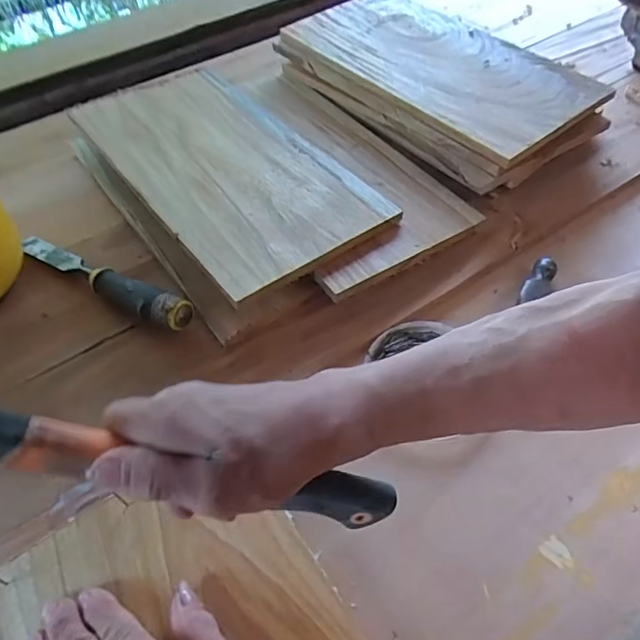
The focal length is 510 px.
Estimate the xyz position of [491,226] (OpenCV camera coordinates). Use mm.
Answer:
(193, -106, 572)

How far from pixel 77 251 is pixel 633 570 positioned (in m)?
0.62

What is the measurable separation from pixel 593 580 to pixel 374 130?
560 mm

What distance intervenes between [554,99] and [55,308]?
0.63 meters

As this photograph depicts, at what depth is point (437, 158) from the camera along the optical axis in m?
0.62

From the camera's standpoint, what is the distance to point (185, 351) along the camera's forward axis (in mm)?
500

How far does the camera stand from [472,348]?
11.82 inches

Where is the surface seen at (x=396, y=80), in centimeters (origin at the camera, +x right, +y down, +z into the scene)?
(9.9, -31.0, 65.5)

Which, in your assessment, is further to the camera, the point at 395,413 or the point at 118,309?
the point at 118,309

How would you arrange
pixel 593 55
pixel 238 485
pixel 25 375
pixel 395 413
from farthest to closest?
1. pixel 593 55
2. pixel 25 375
3. pixel 395 413
4. pixel 238 485

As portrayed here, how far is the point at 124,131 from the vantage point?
0.63 meters

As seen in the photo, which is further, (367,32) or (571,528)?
(367,32)

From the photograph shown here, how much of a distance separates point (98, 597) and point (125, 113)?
22.23 inches

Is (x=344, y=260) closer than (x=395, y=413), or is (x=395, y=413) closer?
(x=395, y=413)

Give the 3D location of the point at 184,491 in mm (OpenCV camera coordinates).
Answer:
(-67, 84, 248)

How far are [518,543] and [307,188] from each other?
15.93 inches

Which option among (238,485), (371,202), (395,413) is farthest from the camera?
(371,202)

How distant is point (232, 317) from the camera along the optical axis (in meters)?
0.50

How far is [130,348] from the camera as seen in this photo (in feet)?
1.65

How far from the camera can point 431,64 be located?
665 mm

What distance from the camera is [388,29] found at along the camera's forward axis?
733 mm

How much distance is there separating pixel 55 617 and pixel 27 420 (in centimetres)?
18.3

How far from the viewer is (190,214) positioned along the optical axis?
533mm
